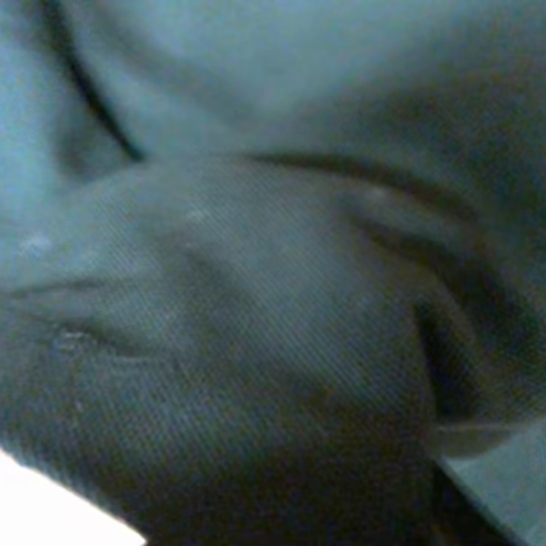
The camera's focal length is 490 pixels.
Question: Is my end effector aligned on the dark cloth at (542, 273) inside 2.8 cm?
(1) Yes
(2) No
Answer: 2

Question: How far ahead, along the approach direction, is the dark cloth at (542, 273) from the gripper fingers?
(1) 4.5 cm
(2) 3.0 cm
Answer: 2

